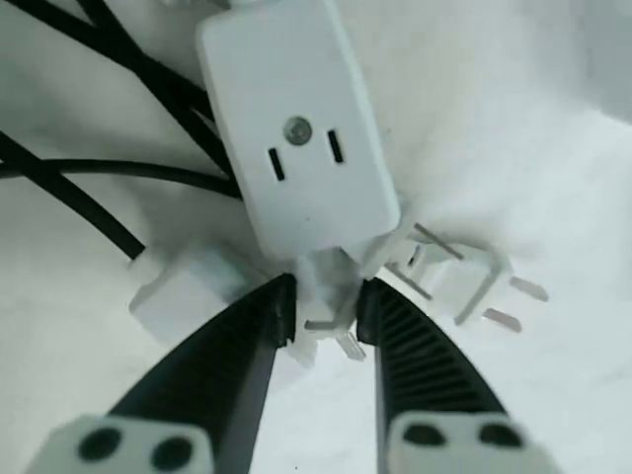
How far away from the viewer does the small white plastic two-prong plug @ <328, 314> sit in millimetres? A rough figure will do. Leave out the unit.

124

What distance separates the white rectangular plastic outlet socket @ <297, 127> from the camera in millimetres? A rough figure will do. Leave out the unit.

89

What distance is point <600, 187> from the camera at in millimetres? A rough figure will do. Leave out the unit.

116

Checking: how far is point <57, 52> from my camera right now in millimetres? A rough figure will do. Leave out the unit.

106

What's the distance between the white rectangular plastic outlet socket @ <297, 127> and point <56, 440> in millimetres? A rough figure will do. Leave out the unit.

68

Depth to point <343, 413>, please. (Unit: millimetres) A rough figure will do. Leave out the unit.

157

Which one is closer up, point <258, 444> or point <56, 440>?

point <56, 440>

